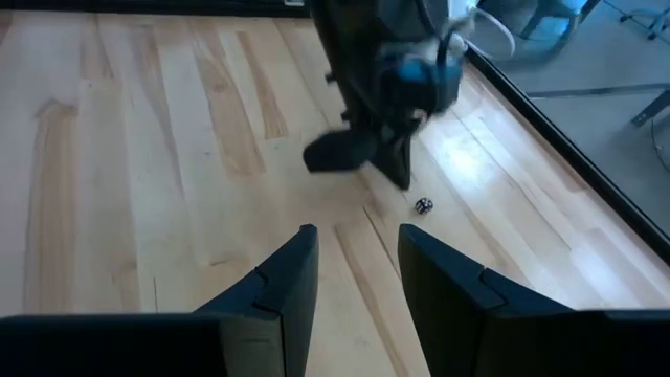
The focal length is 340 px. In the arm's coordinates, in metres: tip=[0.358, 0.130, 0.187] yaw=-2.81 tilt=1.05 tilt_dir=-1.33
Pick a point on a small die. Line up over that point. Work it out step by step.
Small die: at (424, 204)
Where the gripper would land: (305, 372)
Error right in the image ≈ 0.126 m
Error up in the image ≈ 0.176 m
Image right, in the arm's axes = (cos(yaw), sin(yaw)) = (cos(-2.81), sin(-2.81)) = (-0.946, -0.326)
Image up, in the arm's axes = (-sin(yaw), cos(yaw)) = (0.326, -0.946)
Move = error right × image right + error up × image up = 0.126 × (-0.946, -0.326) + 0.176 × (0.326, -0.946) = (-0.062, -0.208) m
Goal = tip + move = (0.358, 0.130) + (-0.062, -0.208) = (0.296, -0.078) m
Distance to move = √((-0.062)² + (-0.208)²) = 0.217 m
Lined up before moving (within 0.02 m)? 0.217 ≥ 0.02, so no
